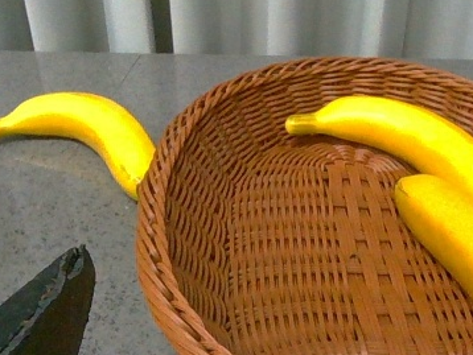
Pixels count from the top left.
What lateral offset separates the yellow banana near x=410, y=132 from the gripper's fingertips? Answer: Right: 10.8 centimeters
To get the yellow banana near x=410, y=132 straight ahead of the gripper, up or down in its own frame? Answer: Down
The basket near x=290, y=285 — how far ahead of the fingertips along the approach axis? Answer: 13.7 centimeters
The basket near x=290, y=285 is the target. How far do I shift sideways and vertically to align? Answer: Right: 1.5 centimeters, then down: 14.7 centimeters
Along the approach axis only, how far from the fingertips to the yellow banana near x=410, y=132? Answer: 25.3 centimeters
